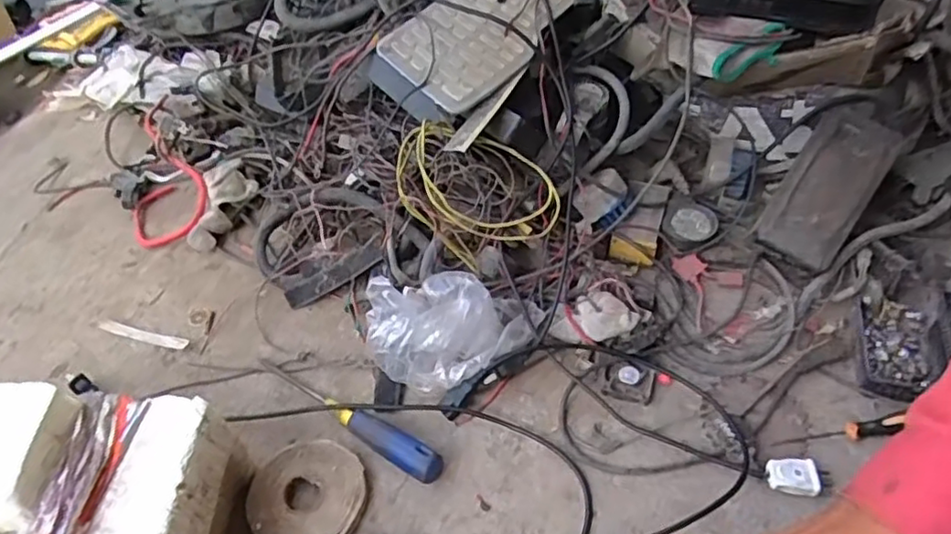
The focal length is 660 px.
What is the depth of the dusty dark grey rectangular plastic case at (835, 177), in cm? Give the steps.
Edge pixels: (870, 104), (772, 250)
True size across the line of sight ≈ 19.5 cm
Size in pixels = √((870 − 772)² + (250 − 104)²) = 176 px
Distance from the camera = focal length × true size / size in pixels = 660 × 19.5 / 176 = 73.1 cm
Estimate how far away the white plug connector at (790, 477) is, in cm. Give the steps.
Edge pixels: (766, 479), (820, 479)
True size across the line of sight ≈ 5.0 cm
Size in pixels = 820 − 766 = 54 px
Distance from the camera = focal length × true size / size in pixels = 660 × 5.0 / 54 = 61.1 cm
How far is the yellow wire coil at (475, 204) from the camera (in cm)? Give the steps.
Edge pixels: (411, 130), (533, 241)
True size across the line of sight ≈ 18.6 cm
Size in pixels = √((533 − 411)² + (241 − 130)²) = 165 px
Distance from the camera = focal length × true size / size in pixels = 660 × 18.6 / 165 = 74.4 cm
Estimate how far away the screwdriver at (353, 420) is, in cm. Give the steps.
Edge pixels: (265, 360), (439, 475)
True size across the line of sight ≈ 21.7 cm
Size in pixels = √((439 − 265)² + (475 − 360)²) = 209 px
Distance from the camera = focal length × true size / size in pixels = 660 × 21.7 / 209 = 68.5 cm
